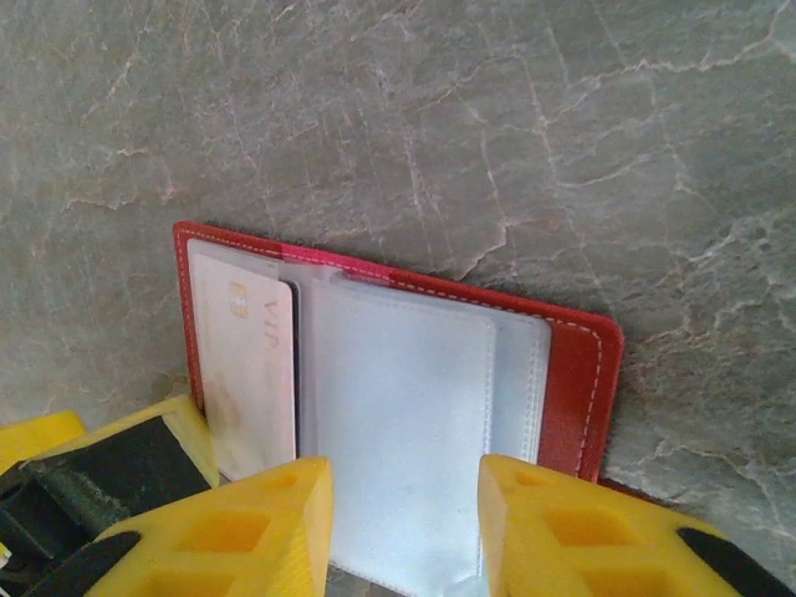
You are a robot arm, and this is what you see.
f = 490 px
**Question:** From the camera's view, to reach the pale VIP card, which way must the red card holder @ [587, 341] travel horizontally?
**Answer:** left

**Question:** From the camera's view, compared with the red card holder @ [587, 341], is the wallet right or left?
**Answer:** left

**Question:** Using the pale VIP card as the baseline, is the red card holder @ [587, 341] closer to the camera or farther from it?
**Answer:** closer

